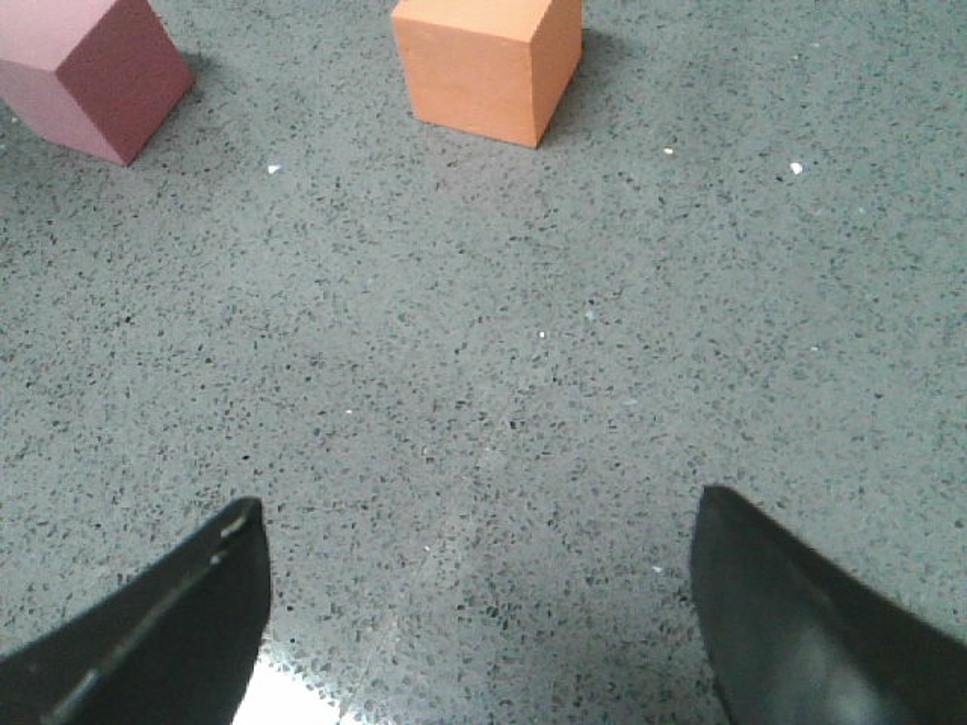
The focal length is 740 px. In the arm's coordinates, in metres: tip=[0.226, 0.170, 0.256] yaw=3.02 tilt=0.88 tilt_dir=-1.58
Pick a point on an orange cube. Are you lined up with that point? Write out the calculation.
Orange cube: pixel (488, 64)
Spot straight below the gripper: (563, 661)
Gap right in the picture: about -0.011 m
Gap up in the picture: about 0.221 m
Picture right, in the arm's axes = (cos(yaw), sin(yaw)) = (cos(3.02), sin(3.02)) = (-0.993, 0.121)
Picture up, in the arm's axes = (-sin(yaw), cos(yaw)) = (-0.121, -0.993)
Move = gap right * picture right + gap up * picture up = -0.011 * (-0.993, 0.121) + 0.221 * (-0.121, -0.993) = (-0.016, -0.221) m
Goal = tip + move = (0.226, 0.170) + (-0.016, -0.221) = (0.210, -0.051) m
Length of the move = sqrt((-0.016)^2 + (-0.221)^2) = 0.222 m
Lined up (within 0.02 m)? 0.222 >= 0.02, so no
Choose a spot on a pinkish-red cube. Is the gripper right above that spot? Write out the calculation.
Pinkish-red cube: pixel (95, 74)
Spot straight below the gripper: (563, 661)
Gap right in the picture: about -0.183 m
Gap up in the picture: about 0.238 m
Picture right, in the arm's axes = (cos(yaw), sin(yaw)) = (cos(3.02), sin(3.02)) = (-0.993, 0.121)
Picture up, in the arm's axes = (-sin(yaw), cos(yaw)) = (-0.121, -0.993)
Move = gap right * picture right + gap up * picture up = -0.183 * (-0.993, 0.121) + 0.238 * (-0.121, -0.993) = (0.153, -0.258) m
Goal = tip + move = (0.226, 0.170) + (0.153, -0.258) = (0.379, -0.088) m
Length of the move = sqrt(0.153^2 + (-0.258)^2) = 0.300 m
Lined up (within 0.02 m)? 0.300 >= 0.02, so no
